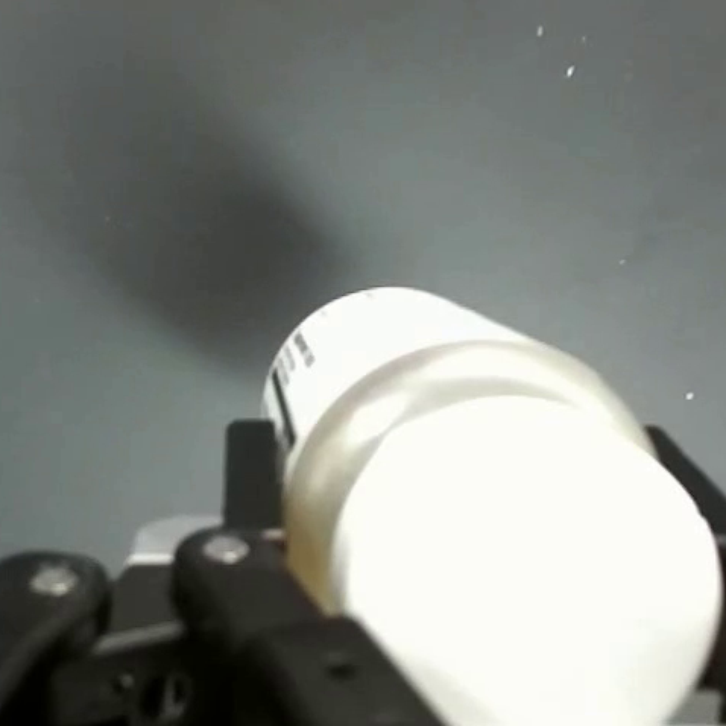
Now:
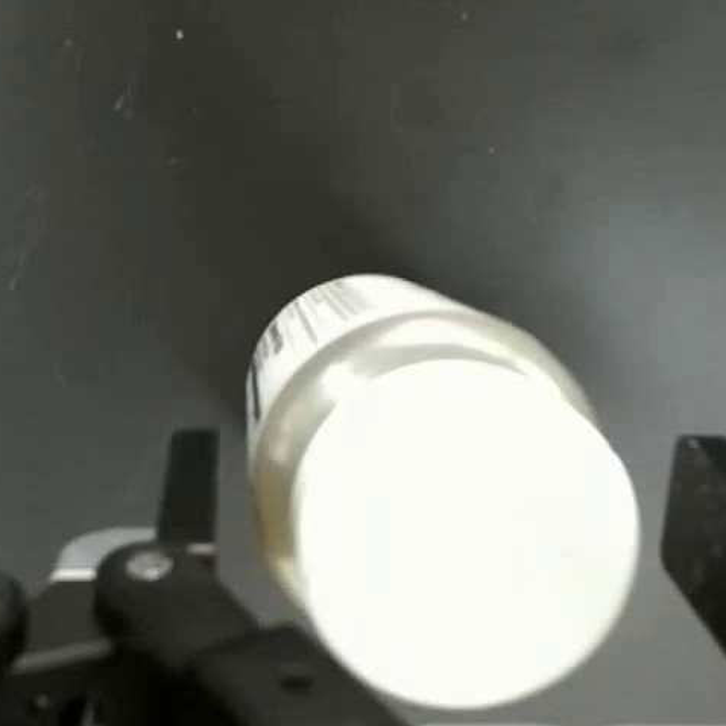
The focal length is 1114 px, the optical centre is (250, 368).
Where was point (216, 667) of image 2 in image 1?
on the gripper
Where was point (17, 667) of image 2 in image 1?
on the gripper
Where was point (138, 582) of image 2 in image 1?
on the gripper
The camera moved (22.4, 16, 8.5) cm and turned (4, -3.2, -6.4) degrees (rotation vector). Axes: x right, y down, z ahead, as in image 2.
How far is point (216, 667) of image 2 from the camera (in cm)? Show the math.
Same point in image 1: it moves with the camera, so can't triangulate
Depth by eye ≈ 9.7 cm
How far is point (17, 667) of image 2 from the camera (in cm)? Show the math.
Same point in image 1: it moves with the camera, so can't triangulate
Depth by eye ≈ 11.1 cm
